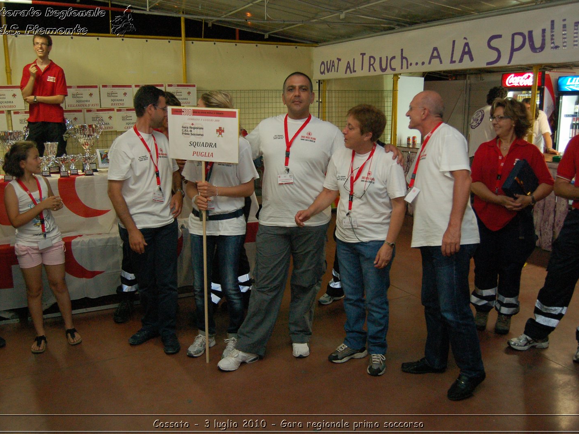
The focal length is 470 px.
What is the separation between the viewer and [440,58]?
5.47 metres

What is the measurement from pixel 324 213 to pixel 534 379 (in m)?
1.62

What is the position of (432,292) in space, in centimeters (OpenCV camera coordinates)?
(84, 44, 279)

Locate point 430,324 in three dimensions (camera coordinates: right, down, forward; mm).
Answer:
(854, 650, 2872)

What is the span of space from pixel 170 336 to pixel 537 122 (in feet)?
17.0

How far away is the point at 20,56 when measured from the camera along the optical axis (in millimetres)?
6523

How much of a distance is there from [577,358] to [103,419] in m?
2.89

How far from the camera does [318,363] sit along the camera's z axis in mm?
3094

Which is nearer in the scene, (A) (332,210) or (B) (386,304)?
(B) (386,304)

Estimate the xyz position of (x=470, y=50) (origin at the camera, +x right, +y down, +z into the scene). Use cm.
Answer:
(194, -179, 510)

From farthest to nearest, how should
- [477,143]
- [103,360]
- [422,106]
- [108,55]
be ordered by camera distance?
[108,55]
[477,143]
[103,360]
[422,106]

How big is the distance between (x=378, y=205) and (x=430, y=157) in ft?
1.40

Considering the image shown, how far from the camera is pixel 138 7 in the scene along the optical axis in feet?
25.7

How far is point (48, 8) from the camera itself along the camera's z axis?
723 centimetres

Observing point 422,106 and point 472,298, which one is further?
point 472,298

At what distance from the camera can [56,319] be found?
385cm

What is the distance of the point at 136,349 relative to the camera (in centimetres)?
330

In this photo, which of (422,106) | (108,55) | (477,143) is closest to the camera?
(422,106)

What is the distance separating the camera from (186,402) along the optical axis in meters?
2.65

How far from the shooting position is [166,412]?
2566mm

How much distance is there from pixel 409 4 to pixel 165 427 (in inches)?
209

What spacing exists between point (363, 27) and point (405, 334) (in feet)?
16.8

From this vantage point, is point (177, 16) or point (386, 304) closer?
point (386, 304)
